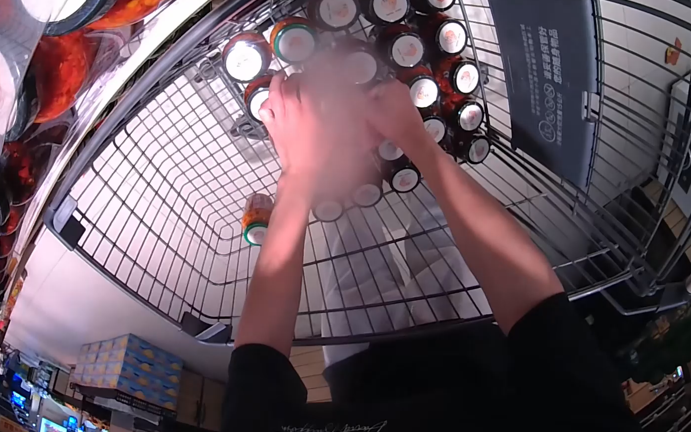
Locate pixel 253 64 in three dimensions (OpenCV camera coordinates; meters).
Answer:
(-0.119, -0.199, 0.353)

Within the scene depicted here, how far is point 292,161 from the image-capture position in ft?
1.320

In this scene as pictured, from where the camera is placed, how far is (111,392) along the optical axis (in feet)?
6.917

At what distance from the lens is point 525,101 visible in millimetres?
354

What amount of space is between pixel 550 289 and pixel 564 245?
0.230 metres

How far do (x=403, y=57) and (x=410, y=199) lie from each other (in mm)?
252

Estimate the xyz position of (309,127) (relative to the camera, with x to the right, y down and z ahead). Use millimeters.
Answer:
(-47, -118, 395)

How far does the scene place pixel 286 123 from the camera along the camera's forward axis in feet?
1.263

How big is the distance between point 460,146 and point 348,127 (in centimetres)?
21.2

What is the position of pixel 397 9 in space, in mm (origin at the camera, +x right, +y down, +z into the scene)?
(75, -275, 340)

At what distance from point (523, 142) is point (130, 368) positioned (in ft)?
11.810

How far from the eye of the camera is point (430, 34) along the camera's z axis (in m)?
0.419

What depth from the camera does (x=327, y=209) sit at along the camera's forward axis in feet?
1.829

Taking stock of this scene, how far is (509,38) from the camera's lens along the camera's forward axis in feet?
0.993

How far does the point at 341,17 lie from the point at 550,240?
446 millimetres

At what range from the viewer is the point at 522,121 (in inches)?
15.34

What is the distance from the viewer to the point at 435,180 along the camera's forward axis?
1.096 feet
